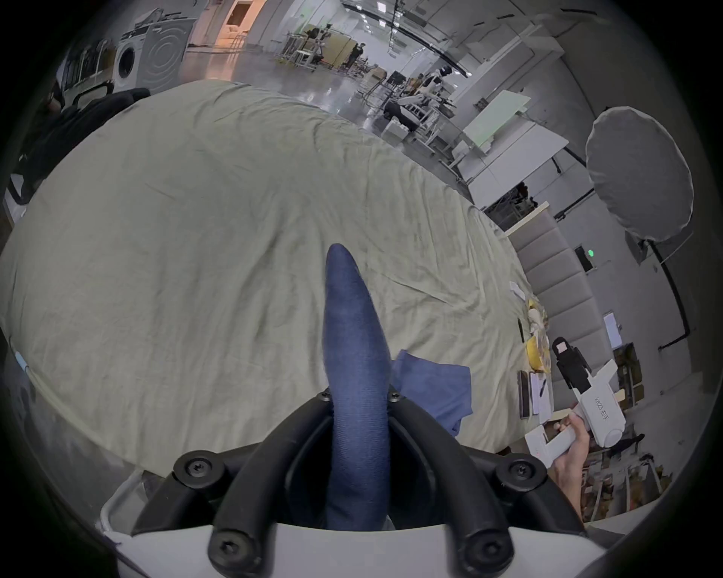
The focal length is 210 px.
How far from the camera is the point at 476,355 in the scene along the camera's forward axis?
0.463 metres

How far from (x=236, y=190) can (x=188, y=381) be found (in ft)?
1.028

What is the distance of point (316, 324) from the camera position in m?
0.292

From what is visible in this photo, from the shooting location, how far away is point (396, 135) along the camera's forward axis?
2680mm

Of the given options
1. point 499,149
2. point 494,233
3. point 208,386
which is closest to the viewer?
point 208,386

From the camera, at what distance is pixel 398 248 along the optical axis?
1.534 feet

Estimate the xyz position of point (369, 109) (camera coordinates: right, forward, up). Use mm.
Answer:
(145, 3080, 3384)

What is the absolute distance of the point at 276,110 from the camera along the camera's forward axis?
1.706ft

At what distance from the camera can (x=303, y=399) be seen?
0.236m

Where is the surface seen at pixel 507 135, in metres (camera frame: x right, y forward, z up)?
(2.448, 2.434, 2.607)

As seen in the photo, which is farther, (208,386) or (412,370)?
(412,370)

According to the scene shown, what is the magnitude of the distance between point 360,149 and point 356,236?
443mm

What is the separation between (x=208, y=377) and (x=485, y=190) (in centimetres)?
352.7

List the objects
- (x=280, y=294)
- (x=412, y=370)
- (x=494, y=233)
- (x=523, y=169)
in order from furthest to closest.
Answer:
(x=523, y=169) → (x=494, y=233) → (x=412, y=370) → (x=280, y=294)

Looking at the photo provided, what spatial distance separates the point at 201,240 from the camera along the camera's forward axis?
0.808 ft

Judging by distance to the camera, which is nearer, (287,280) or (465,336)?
(287,280)

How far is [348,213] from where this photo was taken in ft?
1.425

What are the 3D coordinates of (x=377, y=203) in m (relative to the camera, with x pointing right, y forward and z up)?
(0.038, 0.509, 0.216)

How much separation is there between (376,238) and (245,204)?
265mm

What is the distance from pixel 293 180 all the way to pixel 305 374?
1.220 feet

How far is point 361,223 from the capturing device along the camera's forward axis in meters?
0.440

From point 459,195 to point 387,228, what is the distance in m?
0.768
